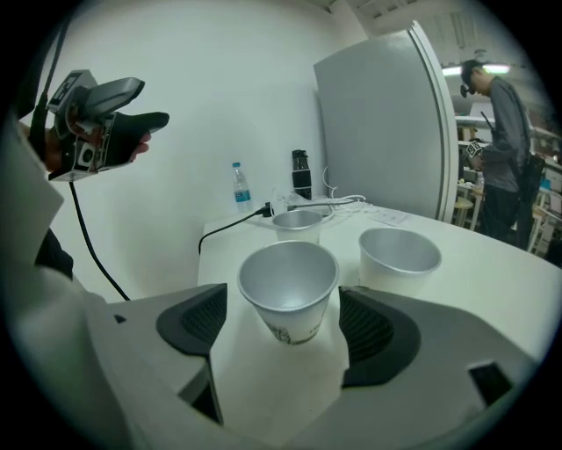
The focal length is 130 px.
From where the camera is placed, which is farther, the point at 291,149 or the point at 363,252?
the point at 291,149

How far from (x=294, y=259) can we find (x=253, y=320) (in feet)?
0.29

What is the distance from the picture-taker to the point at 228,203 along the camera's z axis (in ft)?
1.84

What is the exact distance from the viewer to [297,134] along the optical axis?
2.013ft

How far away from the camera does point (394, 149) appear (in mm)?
361

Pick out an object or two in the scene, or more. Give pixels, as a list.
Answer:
- table [492, 290]

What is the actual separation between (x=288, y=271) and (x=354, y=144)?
599mm

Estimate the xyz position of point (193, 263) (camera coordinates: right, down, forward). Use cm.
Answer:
(-41.4, 19.2, 54.9)

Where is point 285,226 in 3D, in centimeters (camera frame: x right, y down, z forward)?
(0.9, 0.6, 22.2)

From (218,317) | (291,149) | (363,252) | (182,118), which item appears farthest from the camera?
(291,149)

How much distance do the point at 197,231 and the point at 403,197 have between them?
0.86m

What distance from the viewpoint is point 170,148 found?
39.4cm

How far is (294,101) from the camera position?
0.56m

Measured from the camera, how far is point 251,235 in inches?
13.96

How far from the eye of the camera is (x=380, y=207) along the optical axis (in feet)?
1.35

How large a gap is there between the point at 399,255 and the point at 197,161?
0.65 m

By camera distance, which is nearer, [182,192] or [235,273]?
[235,273]

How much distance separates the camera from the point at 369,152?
441 millimetres
